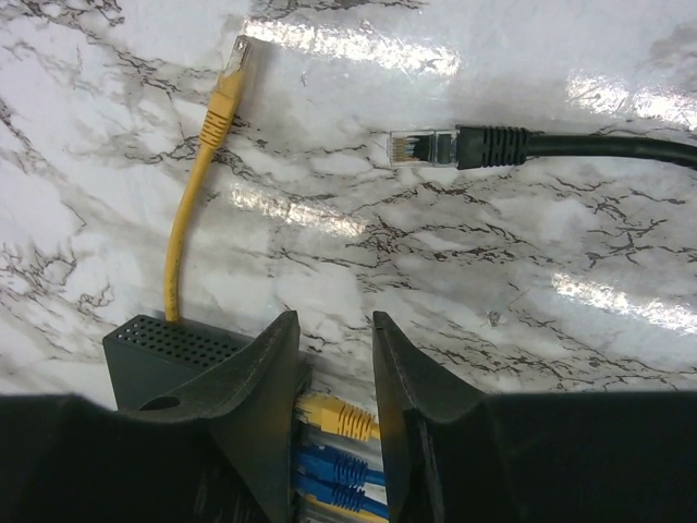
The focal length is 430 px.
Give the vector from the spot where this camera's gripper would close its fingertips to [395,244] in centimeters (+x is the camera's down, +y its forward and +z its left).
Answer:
(-2.7, 2.4, -2.4)

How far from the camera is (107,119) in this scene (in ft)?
0.638

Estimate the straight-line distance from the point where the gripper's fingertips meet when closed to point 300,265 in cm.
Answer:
4.9

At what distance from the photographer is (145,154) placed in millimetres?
195

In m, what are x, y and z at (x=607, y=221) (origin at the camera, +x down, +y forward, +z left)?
(-0.014, 0.146, -0.088)

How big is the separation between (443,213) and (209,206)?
0.343 ft

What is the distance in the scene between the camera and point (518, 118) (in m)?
0.143

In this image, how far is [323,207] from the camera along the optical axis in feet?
0.580

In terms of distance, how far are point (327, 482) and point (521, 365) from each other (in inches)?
4.13

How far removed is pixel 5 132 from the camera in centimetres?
21.6

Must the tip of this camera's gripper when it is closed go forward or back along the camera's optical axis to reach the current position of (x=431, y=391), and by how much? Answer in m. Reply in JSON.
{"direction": "back", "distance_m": 0.071}

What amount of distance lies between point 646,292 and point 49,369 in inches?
13.24

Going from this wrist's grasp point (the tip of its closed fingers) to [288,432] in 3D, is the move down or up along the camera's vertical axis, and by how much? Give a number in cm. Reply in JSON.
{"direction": "down", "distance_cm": 2.7}

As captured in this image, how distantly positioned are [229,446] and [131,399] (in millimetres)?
179

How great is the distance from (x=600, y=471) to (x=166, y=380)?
0.203m

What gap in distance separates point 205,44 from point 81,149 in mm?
89

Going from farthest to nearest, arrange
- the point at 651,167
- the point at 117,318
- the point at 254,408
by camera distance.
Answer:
the point at 117,318 > the point at 651,167 > the point at 254,408

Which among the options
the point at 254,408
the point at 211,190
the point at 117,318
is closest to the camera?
the point at 254,408

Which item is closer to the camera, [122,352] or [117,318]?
[122,352]

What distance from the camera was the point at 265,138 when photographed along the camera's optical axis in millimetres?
174

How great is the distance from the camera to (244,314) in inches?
8.28

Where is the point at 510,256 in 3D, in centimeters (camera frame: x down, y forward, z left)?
(-0.3, 16.1, -6.0)

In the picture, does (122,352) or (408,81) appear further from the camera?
(122,352)

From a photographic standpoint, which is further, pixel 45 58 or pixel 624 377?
pixel 45 58

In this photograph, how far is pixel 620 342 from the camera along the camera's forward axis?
159 millimetres

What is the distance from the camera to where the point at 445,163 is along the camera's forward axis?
0.140 m

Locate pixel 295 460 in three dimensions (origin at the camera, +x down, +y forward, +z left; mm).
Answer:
(93, 202, 27)
